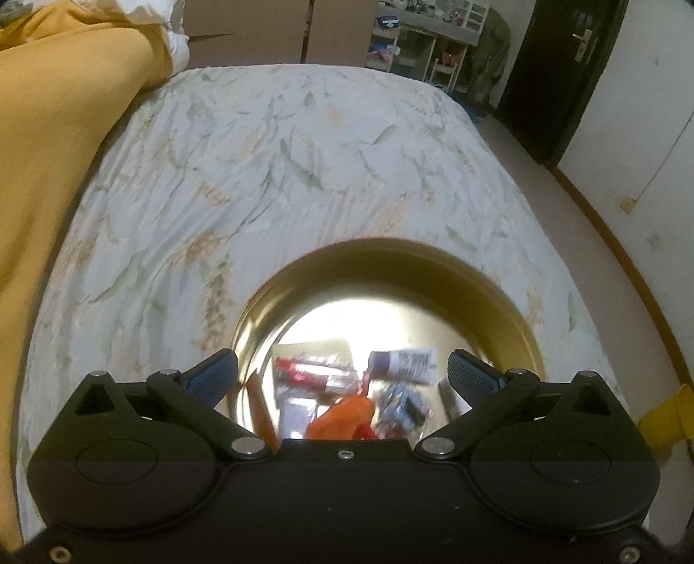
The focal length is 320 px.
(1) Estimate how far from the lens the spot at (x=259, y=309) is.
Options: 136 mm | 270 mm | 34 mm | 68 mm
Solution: 270 mm
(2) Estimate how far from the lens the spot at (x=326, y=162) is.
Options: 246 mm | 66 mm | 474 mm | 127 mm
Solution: 474 mm
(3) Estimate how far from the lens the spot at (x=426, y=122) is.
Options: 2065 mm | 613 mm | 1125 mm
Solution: 613 mm
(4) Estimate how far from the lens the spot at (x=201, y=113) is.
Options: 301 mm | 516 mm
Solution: 516 mm
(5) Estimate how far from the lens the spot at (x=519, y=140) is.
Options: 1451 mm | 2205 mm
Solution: 2205 mm
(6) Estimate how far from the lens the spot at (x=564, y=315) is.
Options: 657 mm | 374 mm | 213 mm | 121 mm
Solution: 374 mm
